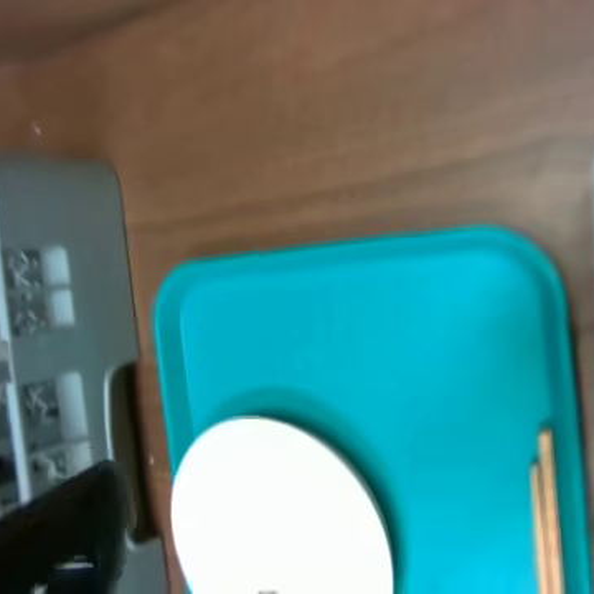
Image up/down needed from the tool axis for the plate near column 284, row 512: Down.
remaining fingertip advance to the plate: 21.6 centimetres.
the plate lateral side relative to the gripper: Left.
